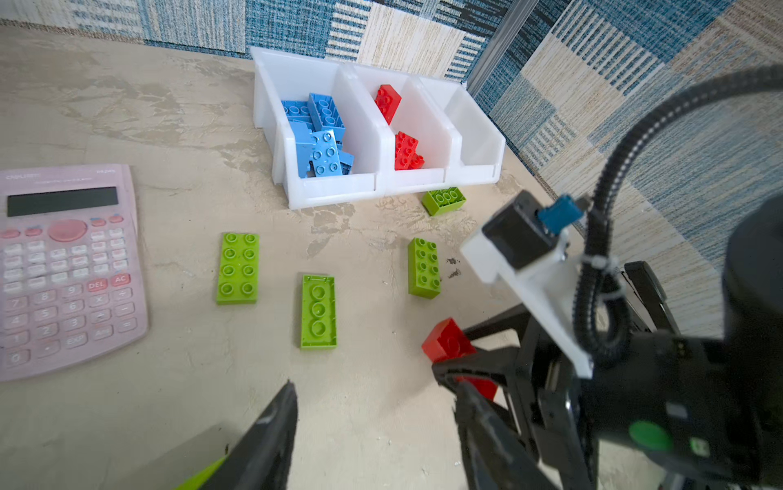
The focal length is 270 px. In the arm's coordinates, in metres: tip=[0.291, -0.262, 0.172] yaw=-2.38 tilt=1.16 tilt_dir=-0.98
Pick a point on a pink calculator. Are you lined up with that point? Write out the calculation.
Pink calculator: at (63, 268)
Spot straight below the gripper: (298, 434)
Gap right in the image ≈ -0.183 m
Gap up in the image ≈ 0.088 m
Image right, in the arm's axes = (cos(yaw), sin(yaw)) = (cos(-2.38), sin(-2.38)) = (-0.724, -0.690)
Image up, in the arm's axes = (-sin(yaw), cos(yaw)) = (0.690, -0.724)
Move = gap right · image right + gap up · image up = -0.183 · (-0.724, -0.690) + 0.088 · (0.690, -0.724) = (0.193, 0.063) m
Target = tip + move = (0.291, -0.262) + (0.193, 0.063) = (0.484, -0.199) m
Length of the move = √(0.193² + 0.063²) = 0.203 m
Lined up (within 0.02 m)? 0.203 ≥ 0.02, so no
